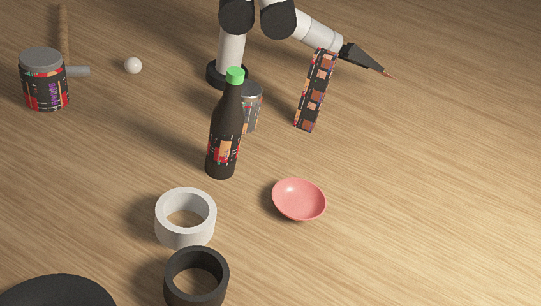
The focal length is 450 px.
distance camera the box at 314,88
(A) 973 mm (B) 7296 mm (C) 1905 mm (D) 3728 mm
A
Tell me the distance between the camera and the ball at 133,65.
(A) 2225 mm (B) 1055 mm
B
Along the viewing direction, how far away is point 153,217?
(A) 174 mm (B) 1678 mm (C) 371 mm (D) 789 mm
D
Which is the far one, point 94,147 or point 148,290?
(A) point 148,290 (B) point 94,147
B
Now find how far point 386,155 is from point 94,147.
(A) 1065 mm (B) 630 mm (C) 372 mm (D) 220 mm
B
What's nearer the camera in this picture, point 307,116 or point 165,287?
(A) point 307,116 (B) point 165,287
B
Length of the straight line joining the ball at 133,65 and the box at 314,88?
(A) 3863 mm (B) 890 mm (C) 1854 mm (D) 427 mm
D
